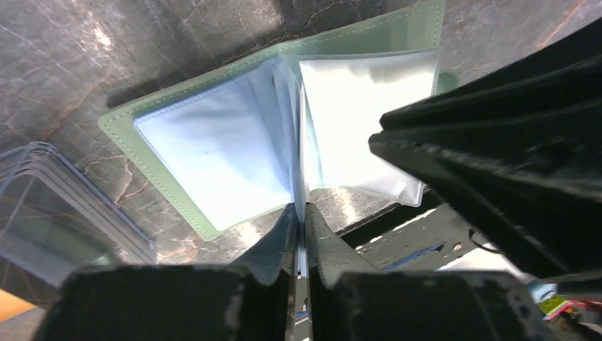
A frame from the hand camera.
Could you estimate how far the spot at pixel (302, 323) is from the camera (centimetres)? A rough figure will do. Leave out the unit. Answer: 32
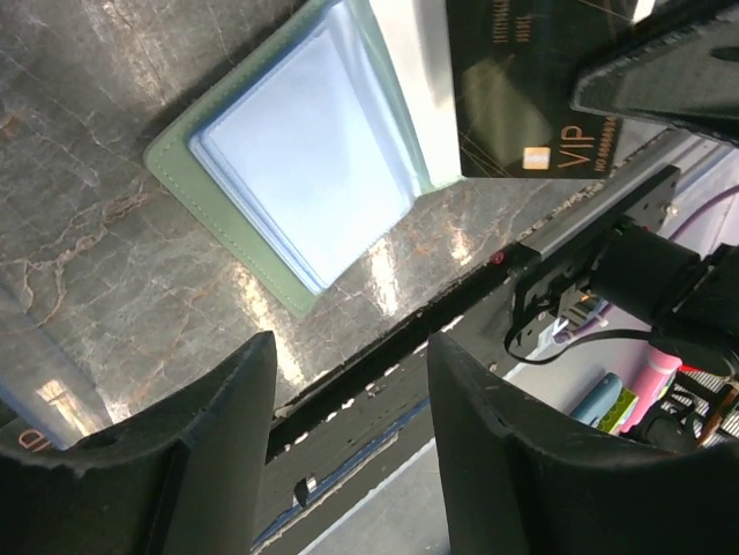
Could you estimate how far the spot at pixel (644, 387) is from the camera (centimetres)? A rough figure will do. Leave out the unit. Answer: 73
